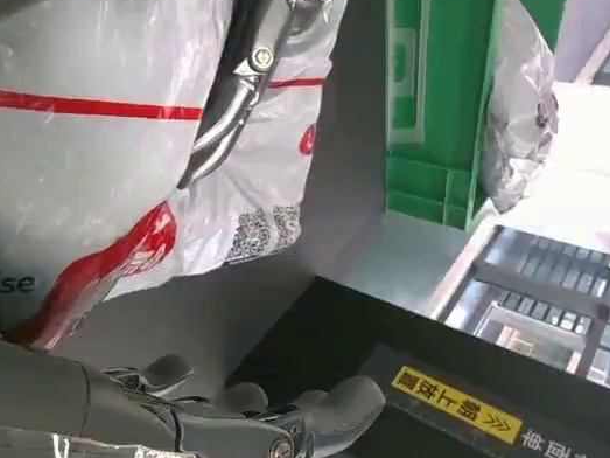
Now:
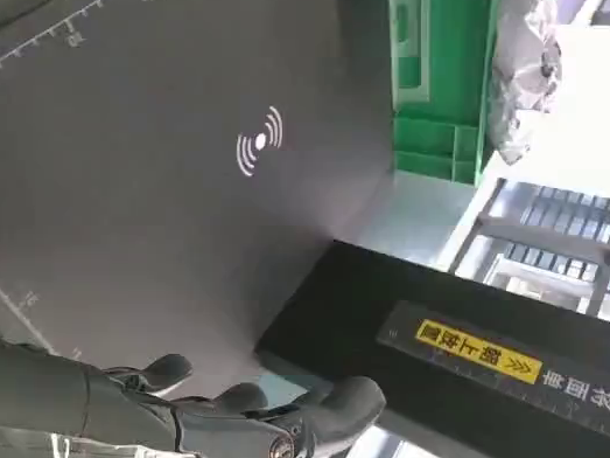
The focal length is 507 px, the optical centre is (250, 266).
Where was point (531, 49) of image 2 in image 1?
[527, 99]
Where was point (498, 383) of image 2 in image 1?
[475, 440]
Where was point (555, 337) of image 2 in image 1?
[539, 395]
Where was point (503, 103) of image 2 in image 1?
[497, 150]
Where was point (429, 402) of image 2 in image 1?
[402, 455]
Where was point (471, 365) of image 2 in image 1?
[448, 418]
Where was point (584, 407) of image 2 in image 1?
out of view
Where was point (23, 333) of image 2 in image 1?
out of view
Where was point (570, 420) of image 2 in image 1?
out of view
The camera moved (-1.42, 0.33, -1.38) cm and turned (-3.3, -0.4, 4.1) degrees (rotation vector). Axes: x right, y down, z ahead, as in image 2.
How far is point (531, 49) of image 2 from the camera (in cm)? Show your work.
Same point in image 1: (527, 99)
Lens distortion: small
With the camera's turn undone = (527, 99) rotated by (3.3, 0.4, -4.1) degrees = (524, 45)
Shift in x = 524 - 531 = -7 px, too small to triangulate
Depth: about 44.1 cm
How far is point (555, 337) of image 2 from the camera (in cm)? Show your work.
Same point in image 1: (539, 395)
Lens distortion: small
With the camera's turn undone = (539, 395) rotated by (3.3, 0.4, -4.1) degrees = (548, 344)
Shift in x = 548 - 555 = -7 px, too small to triangulate
Depth: about 34.9 cm
